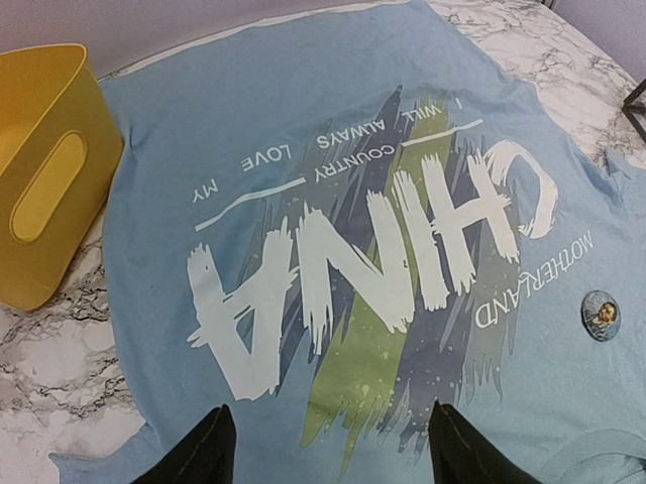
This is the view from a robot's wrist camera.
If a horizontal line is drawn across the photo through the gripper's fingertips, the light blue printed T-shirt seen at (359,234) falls above it.
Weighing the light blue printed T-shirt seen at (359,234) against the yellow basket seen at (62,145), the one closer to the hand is the light blue printed T-shirt.
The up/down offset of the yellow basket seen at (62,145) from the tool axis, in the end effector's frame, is 7.8 cm up.
